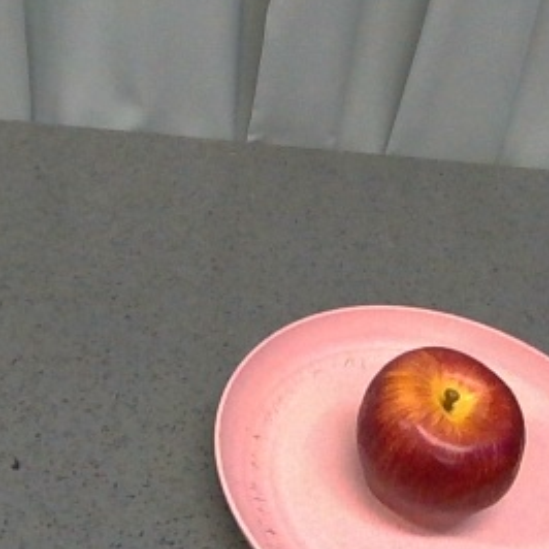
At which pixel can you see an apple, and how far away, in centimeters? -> [440, 432], 38 cm
